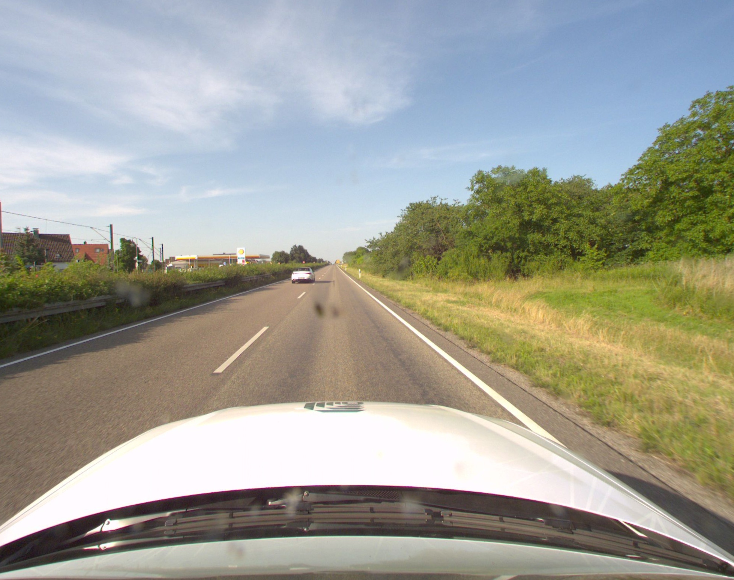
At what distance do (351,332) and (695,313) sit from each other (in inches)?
463

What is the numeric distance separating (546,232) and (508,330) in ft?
95.2

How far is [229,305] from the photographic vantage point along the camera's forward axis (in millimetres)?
14116

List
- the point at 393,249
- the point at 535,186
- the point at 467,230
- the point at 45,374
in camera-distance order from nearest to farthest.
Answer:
the point at 45,374
the point at 467,230
the point at 535,186
the point at 393,249

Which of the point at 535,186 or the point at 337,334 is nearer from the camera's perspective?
the point at 337,334

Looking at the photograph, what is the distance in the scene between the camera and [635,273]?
2496 cm

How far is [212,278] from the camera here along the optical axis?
61.0 feet

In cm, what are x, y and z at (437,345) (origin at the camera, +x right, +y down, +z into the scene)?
(126, 100, 706)

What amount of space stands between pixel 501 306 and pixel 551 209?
74.7ft

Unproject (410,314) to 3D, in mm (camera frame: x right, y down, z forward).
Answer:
(1247, 720, 11348)

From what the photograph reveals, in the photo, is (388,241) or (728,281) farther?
(388,241)

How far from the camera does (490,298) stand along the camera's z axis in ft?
56.7

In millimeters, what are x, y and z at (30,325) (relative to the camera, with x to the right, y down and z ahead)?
(-7196, 766, 7100)

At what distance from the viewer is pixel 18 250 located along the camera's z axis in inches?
1708

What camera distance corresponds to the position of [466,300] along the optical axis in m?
16.1

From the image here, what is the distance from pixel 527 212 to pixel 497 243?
4293mm

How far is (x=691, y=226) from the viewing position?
2847 centimetres

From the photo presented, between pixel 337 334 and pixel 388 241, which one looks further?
pixel 388 241

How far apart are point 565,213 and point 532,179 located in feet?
12.7

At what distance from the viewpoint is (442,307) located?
1281 centimetres

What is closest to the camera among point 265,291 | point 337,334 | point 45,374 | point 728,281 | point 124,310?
point 45,374

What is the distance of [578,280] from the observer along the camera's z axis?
2476 centimetres

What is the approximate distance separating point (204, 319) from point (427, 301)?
28.0 ft
